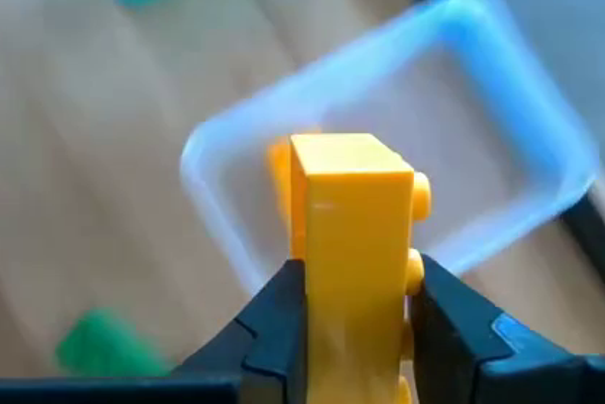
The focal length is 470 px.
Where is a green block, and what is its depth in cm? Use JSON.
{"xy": [103, 351], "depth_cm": 26.3}
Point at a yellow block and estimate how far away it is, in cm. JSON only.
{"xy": [361, 191], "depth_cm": 8.3}
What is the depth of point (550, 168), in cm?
30.3
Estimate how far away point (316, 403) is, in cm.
9.1
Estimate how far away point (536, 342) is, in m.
0.07
